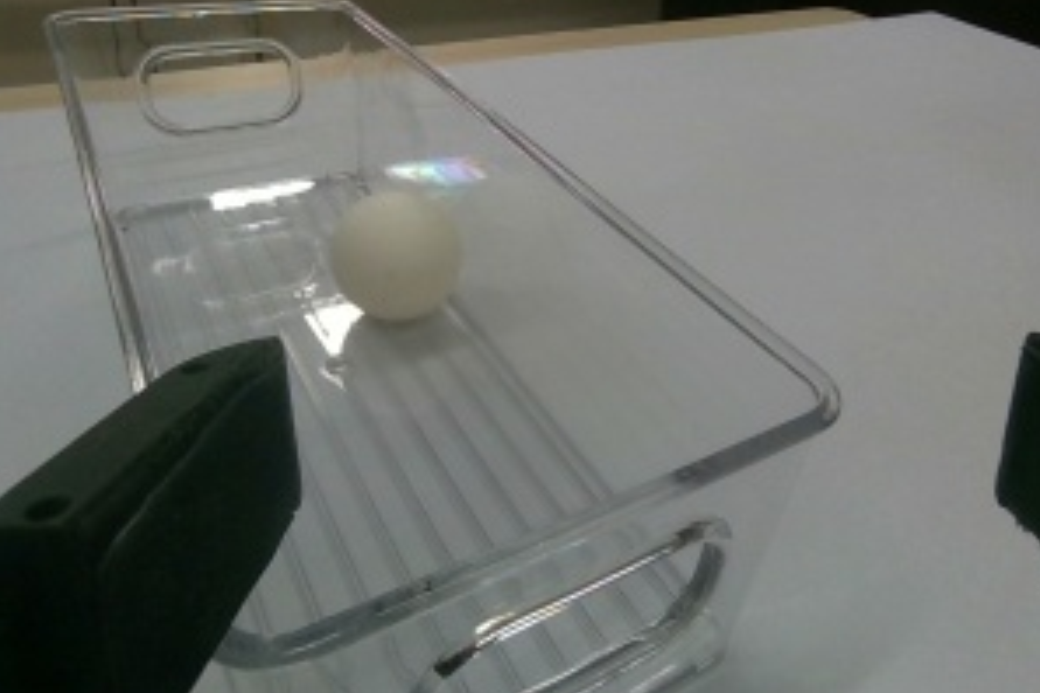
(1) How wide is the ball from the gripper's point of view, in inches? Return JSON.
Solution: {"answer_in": 1.6}
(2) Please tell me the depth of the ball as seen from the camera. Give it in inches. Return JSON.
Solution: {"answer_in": 9.1}
